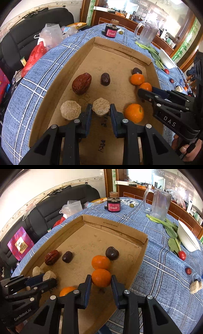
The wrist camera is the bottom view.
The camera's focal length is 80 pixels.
depth at the shallow cardboard tray near (114, 226) = 7.2 inches
foreground pick, the orange mandarin near (101, 277) vs the dark jar near (113, 205) = The orange mandarin
range the shallow cardboard tray near (114, 226) to the orange mandarin near (101, 277) = 5.3 inches
the orange mandarin near (101, 277) breadth = 1.1 inches
